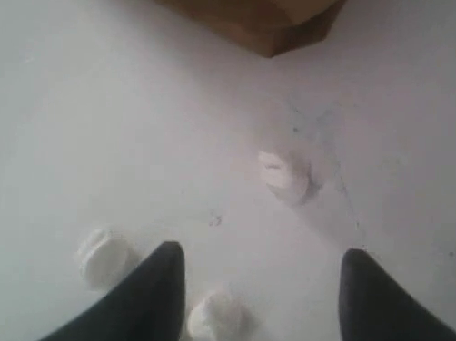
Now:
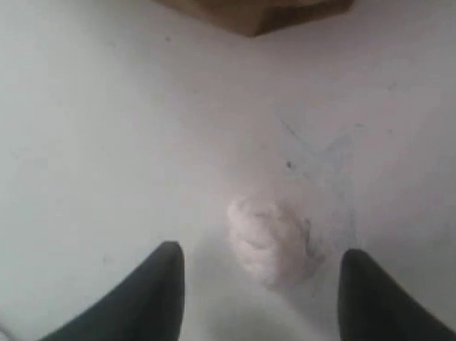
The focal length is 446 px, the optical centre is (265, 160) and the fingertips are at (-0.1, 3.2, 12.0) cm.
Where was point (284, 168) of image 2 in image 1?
[292, 132]
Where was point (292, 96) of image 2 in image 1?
[295, 89]
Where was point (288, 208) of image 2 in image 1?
[295, 155]
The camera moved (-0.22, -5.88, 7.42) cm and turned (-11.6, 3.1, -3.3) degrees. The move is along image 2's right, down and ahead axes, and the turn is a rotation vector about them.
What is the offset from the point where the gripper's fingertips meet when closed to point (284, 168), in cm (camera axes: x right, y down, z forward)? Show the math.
Same point in image 1: (292, 132)
Lens distortion: small
Corrected for the turn = (292, 132) rotated by (11.6, -3.1, 3.3) degrees = (273, 40)
Parallax in y = 40 - 168 = -128 px
Pixels from centre = 40 - 160 = -120 px
Depth = (focal length × move down - pixels from centre × move ahead) / parallax = (446 × (-5.88) - (-120) × 7.42) / (-128) = (-2622.48 - (-890.4)) / (-128) = -1732.08 / (-128) = 13.5 cm
Right of the camera = (x - centre x) × depth / focal length = (284 - 265) × 13.5 / 446 = 0.6 cm
Down from the camera = (y - centre y) × depth / focal length = (168 - 160) × 13.5 / 446 = 0.2 cm
From the fingertips = (right, down, depth) - fingertips = (0.6, 0.2, 13.5) - (-0.1, 3.2, 12.0) = (0.7, -3.0, 1.5) cm
Between the fingers? no
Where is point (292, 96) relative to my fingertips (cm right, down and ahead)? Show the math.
Same point in image 1: (295, 89)
Lens distortion: small
Corrected for the turn = (295, 89) rotated by (11.6, -3.1, 3.3) degrees = (279, -6)
Parallax in y = -6 - 96 = -102 px
Pixels from centre = -6 - 160 = -166 px
Depth = (focal length × move down - pixels from centre × move ahead) / parallax = (446 × (-5.88) - (-166) × 7.42) / (-102) = (-2622.48 - (-1231.72)) / (-102) = -1390.76 / (-102) = 13.6 cm
Right of the camera = (x - centre x) × depth / focal length = (292 - 265) × 13.6 / 446 = 0.8 cm
Down from the camera = (y - centre y) × depth / focal length = (96 - 160) × 13.6 / 446 = -2.0 cm
From the fingertips = (right, down, depth) - fingertips = (0.8, -2.0, 13.6) - (-0.1, 3.2, 12.0) = (0.9, -5.2, 1.6) cm
Between the fingers? no
